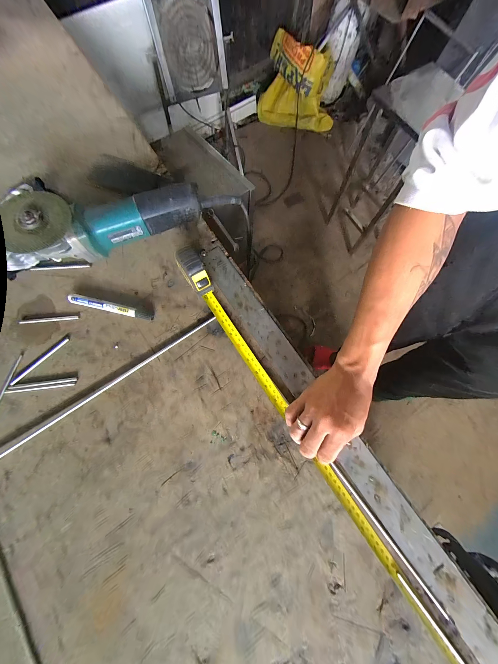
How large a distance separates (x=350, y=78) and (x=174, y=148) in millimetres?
1876

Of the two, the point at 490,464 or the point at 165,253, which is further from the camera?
the point at 490,464

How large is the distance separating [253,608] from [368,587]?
150 mm

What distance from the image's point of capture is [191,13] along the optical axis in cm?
86.0

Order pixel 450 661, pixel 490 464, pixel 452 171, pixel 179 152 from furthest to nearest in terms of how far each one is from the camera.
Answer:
1. pixel 490 464
2. pixel 179 152
3. pixel 450 661
4. pixel 452 171

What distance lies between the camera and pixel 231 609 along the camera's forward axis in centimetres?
27.8

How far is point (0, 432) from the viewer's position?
0.327m

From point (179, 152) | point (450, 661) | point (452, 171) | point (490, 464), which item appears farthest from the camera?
point (490, 464)

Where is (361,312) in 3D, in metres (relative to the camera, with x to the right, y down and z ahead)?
(0.149, -0.026, 0.295)

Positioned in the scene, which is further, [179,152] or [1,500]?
[179,152]

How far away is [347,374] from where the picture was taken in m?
0.293

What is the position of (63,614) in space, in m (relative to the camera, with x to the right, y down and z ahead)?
(-0.227, 0.346, 0.272)

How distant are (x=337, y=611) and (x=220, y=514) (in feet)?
0.605

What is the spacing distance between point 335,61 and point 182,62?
1.140m

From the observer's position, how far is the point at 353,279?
1.229 metres

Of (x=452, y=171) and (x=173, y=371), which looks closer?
(x=452, y=171)

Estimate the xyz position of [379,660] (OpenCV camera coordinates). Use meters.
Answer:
(0.156, 0.394, 0.266)

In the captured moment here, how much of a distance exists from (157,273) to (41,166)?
33.8 centimetres

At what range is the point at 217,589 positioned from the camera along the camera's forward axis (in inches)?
11.23

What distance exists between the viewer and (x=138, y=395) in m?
0.344

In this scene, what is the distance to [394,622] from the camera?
0.900ft

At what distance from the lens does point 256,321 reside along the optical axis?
0.381m

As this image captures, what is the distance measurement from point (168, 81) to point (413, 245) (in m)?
1.345
